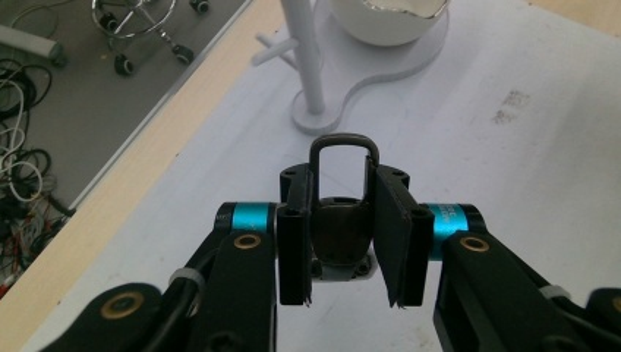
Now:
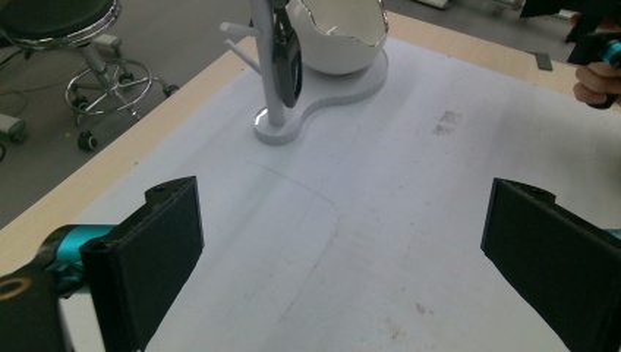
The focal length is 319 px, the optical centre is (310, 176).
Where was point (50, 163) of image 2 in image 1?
[93, 89]
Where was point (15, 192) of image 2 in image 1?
[70, 119]
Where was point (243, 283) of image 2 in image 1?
hidden
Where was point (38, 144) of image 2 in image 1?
[79, 68]
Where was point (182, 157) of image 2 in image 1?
[220, 148]
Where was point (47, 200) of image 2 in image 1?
[104, 189]
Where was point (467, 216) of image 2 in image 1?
[514, 227]
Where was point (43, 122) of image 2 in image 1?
[77, 43]
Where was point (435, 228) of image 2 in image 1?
hidden
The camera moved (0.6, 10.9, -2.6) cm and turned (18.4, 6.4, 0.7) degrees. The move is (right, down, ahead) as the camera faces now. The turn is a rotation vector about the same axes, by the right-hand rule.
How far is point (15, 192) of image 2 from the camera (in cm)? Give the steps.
In image 1: (70, 119)
Lens distortion: small
With the camera's turn undone = (70, 119) rotated by (-18.4, -6.4, -0.7) degrees = (10, 225)
Parallax in y = 225 − 192 = 33 px
Pixels from centre = 225 − 176 = 49 px
Depth = (focal length × move down − pixels from centre × move ahead) / parallax = (319 × 10.9 − 49 × (-2.6)) / 33 = (3477.1 − (-127.4)) / 33 = 3604.5 / 33 = 109.2 cm
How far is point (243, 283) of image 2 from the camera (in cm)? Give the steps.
In image 1: hidden, so can't triangulate
Depth ≈ 29.4 cm
